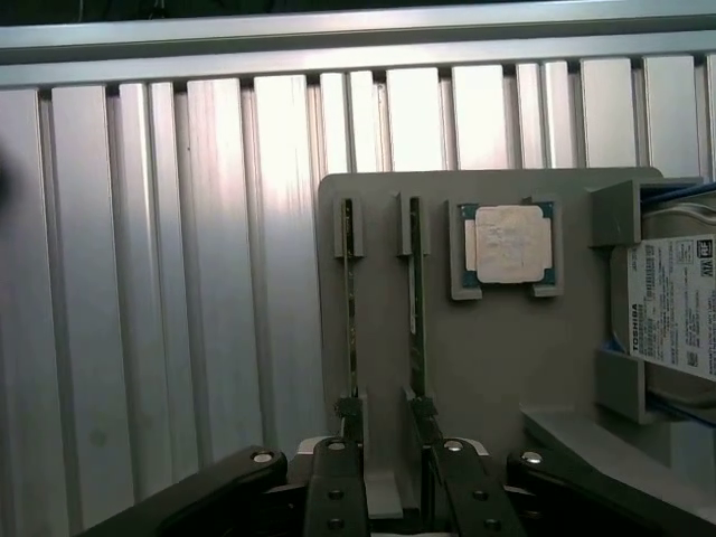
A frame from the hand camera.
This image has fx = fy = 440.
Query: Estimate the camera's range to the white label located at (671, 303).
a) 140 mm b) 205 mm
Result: b
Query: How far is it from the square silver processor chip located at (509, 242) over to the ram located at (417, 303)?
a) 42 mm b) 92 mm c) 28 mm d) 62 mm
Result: d
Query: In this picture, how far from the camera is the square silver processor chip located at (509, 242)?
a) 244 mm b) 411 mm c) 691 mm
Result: a
